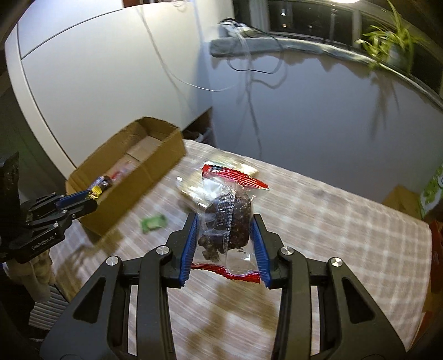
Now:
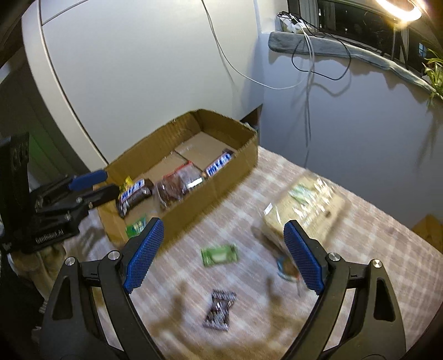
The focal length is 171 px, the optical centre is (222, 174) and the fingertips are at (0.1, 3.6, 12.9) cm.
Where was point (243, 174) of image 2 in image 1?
[174, 162]
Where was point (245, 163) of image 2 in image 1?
[172, 152]
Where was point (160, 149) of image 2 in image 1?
[115, 152]
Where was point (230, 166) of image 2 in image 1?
[157, 154]
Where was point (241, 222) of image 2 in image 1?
[170, 197]
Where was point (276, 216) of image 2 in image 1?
[185, 184]
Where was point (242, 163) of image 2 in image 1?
[169, 152]
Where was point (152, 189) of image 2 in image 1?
[109, 181]
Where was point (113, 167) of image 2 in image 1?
[81, 169]
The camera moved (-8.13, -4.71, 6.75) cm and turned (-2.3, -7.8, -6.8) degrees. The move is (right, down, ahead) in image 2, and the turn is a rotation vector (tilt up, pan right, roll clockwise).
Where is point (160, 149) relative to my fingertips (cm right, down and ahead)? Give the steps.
Same point in image 1: (115, 152)
Lens distortion: too large to triangulate
Estimated depth ≈ 32.7 cm
Right of the camera ≈ -12.6 cm
Down from the camera ≈ -5.2 cm
Offset = (right, down, depth) - fingertips = (-12.6, -5.2, 32.7) - (0.1, 3.6, 12.9) = (-12.7, -8.8, 19.8) cm
Is that point where the fingertips would close? no
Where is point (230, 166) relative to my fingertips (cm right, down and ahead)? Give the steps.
Same point in image 1: (157, 154)
Lens distortion: too large to triangulate
Estimated depth ≈ 22.9 cm
Right of the camera = (x - centre x) · depth / focal length = (230 - 222) · 22.9 / 171 = 1.1 cm
Down from the camera = (y - centre y) · depth / focal length = (166 - 174) · 22.9 / 171 = -1.1 cm
Offset = (right, down, depth) - fingertips = (1.1, -1.1, 22.9) - (0.1, 3.6, 12.9) = (1.0, -4.7, 10.0) cm
Is that point where the fingertips would close? no
